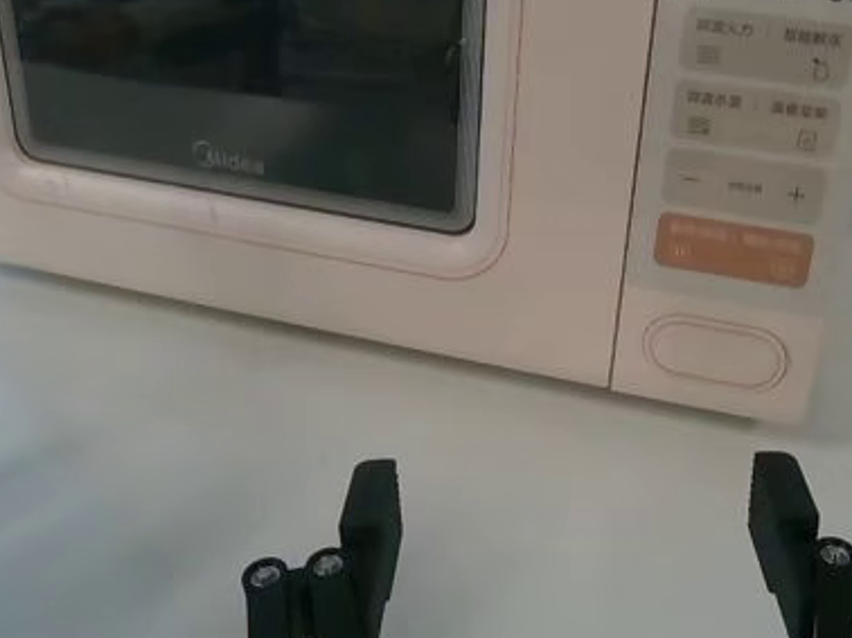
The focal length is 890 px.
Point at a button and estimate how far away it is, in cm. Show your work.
Position in the image: (702, 350)
Edges: (644, 339), (784, 364)
Apparent size = sqrt((784 - 644)^2 + (364 - 339)^2) = 142 px
Actual size: about 5.6 cm
Depth = focal length * actual size / apparent size = 890 * 5.6 / 142 = 35.1 cm
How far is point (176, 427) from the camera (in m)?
0.354
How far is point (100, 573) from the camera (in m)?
0.287
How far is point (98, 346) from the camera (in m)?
0.400
